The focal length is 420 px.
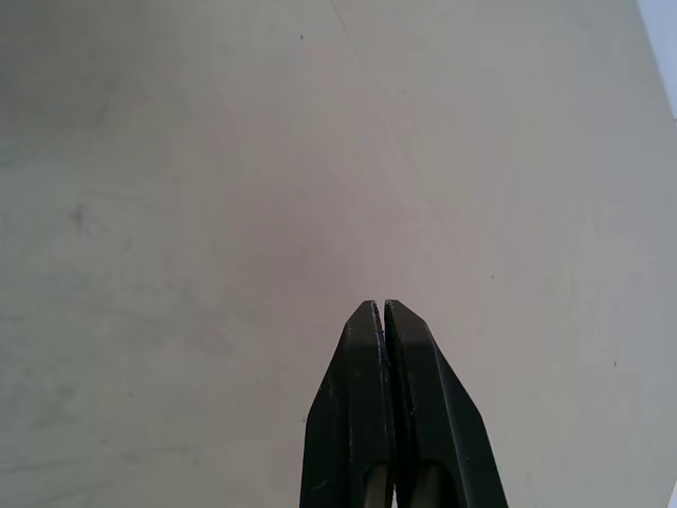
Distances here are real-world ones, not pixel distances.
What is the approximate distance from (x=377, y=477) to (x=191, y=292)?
0.339ft

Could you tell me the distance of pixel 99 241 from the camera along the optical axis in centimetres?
13.5

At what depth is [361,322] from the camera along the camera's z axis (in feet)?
0.28

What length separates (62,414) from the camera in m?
0.12

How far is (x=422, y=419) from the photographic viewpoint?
0.07m

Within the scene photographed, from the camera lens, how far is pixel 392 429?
0.07 meters

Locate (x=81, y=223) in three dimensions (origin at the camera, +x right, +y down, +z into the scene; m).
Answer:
(-0.081, -0.009, 0.133)

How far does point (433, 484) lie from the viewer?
0.198 ft

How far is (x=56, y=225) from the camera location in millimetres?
129

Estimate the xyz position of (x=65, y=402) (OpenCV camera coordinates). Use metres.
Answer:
(-0.081, 0.045, 0.123)

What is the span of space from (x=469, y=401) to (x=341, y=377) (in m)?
0.02

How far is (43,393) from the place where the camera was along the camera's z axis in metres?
0.12

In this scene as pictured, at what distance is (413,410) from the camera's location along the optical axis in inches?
2.61

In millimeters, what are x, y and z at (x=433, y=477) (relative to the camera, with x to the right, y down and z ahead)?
(15, 33, 60)
